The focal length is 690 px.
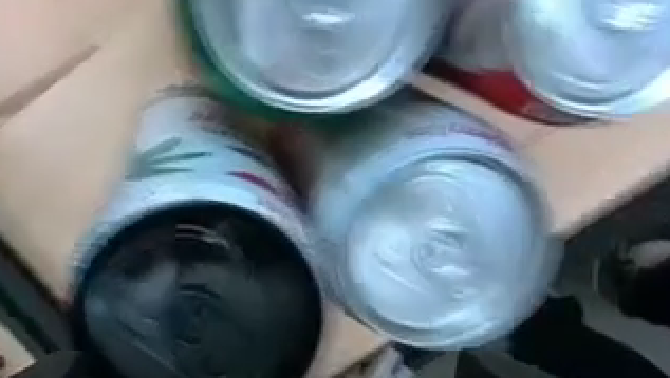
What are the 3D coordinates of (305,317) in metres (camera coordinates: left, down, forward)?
(0.006, 0.027, 0.144)

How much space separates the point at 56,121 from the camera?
10.64 inches

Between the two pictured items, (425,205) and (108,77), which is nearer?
(425,205)

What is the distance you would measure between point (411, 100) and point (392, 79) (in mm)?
36

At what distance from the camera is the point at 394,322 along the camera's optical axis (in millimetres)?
188

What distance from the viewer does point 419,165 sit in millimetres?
179

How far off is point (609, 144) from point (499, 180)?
6.44 inches

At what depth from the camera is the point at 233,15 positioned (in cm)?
15.2

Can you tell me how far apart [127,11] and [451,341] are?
0.17 metres

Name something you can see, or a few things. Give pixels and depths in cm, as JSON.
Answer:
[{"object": "black-topped can", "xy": [199, 311], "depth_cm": 13.8}]

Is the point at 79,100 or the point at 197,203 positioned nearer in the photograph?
the point at 197,203

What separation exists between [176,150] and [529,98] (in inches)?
3.45

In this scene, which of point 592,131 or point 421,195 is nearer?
point 421,195

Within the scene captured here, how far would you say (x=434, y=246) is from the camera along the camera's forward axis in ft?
0.61

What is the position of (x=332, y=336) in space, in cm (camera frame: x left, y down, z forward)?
(0.2, 7.0, 32.5)

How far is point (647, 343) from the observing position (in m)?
1.33

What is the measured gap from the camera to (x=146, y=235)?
133mm

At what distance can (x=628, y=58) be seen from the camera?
0.18 m
